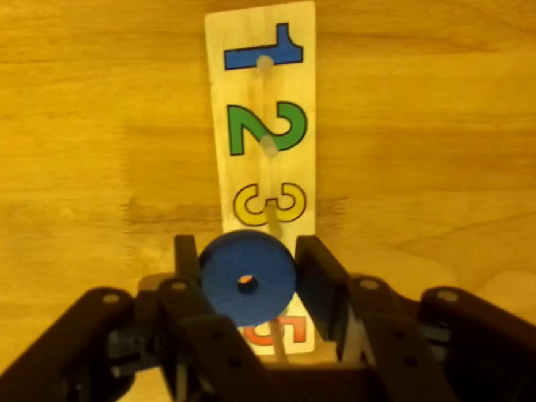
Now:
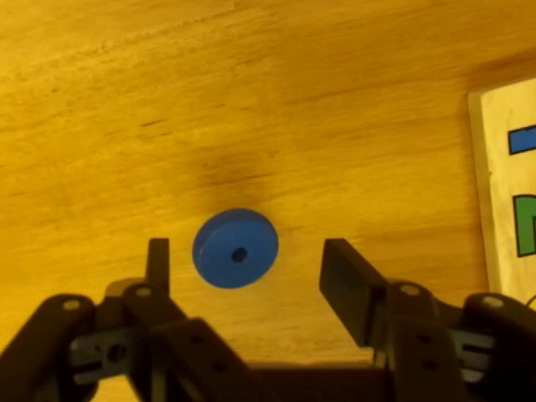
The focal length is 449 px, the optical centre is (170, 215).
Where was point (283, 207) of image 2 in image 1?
[61, 92]
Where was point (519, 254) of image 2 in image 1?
[231, 153]
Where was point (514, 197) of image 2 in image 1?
[228, 106]
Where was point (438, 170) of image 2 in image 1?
[182, 78]
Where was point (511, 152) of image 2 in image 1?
[226, 68]
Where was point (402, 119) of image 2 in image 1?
[156, 29]
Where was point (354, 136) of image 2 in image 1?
[118, 38]
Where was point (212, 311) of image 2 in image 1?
[4, 177]
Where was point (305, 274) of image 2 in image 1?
[80, 154]
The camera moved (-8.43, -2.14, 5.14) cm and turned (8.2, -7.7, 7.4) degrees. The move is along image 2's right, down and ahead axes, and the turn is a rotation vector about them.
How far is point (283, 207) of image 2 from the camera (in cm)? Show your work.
In image 1: (61, 92)
Lens distortion: small
Without the rotation = (61, 92) rotated by (-8.2, 7.7, -7.4) degrees = (115, 171)
Disparity in x = 115 - 283 = -168 px
Pixels from centre = 115 - 170 = -55 px
Depth = (focal length * move right - pixels from centre * move ahead) / disparity = (449 * (-8.43) - (-55) * 5.14) / (-168) = (-3785.07 - (-282.7)) / (-168) = -3502.37 / (-168) = 20.8 cm
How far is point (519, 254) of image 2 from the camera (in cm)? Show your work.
In image 1: (231, 153)
Lens distortion: small
Without the rotation = (231, 153) rotated by (-8.2, 7.7, -7.4) degrees = (288, 205)
Disparity in x = 288 - 519 = -231 px
Pixels from centre = 288 - 170 = 118 px
Depth = (focal length * move right - pixels from centre * move ahead) / disparity = (449 * (-8.43) - 118 * 5.14) / (-231) = (-3785.07 - 606.52) / (-231) = -4391.59 / (-231) = 19.0 cm
